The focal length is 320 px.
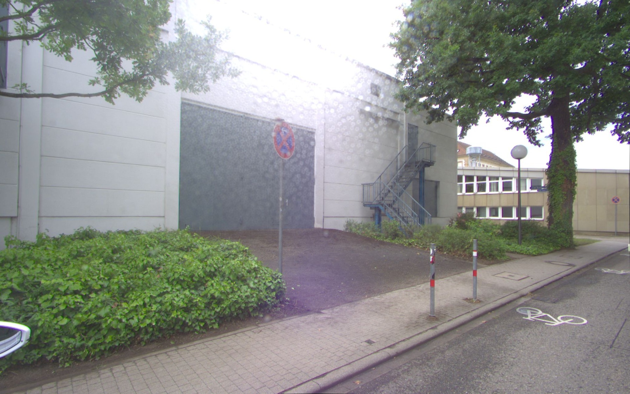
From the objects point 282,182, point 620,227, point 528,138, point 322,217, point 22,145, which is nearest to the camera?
point 22,145

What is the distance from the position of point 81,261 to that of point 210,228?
727 centimetres

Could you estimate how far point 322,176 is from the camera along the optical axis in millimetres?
14480

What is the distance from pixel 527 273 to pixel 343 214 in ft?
27.4

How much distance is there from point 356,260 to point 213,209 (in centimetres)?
566

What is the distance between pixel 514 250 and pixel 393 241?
4.27 meters

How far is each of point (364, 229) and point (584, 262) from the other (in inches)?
295

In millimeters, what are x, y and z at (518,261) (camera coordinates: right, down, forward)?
(6334, 1758, 10066)

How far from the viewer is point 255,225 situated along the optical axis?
40.7 feet

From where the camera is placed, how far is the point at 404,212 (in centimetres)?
1509

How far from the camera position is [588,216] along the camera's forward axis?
88.4 feet

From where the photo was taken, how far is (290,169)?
44.2ft

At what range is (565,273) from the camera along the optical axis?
8.55m

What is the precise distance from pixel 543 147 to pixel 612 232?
14574 millimetres

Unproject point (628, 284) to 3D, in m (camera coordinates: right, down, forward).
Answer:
(7.17, 1.79, 7.38)

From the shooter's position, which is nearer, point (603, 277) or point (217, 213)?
point (603, 277)

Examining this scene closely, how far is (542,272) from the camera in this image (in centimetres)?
845

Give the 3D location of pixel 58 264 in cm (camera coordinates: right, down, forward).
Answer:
(-320, 74, 401)

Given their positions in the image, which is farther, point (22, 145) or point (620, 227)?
point (620, 227)

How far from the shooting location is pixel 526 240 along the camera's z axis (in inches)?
522

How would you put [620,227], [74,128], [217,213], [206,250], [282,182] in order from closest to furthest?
1. [206,250]
2. [74,128]
3. [217,213]
4. [282,182]
5. [620,227]

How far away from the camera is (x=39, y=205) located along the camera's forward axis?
325 inches

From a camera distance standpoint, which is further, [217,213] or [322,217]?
[322,217]
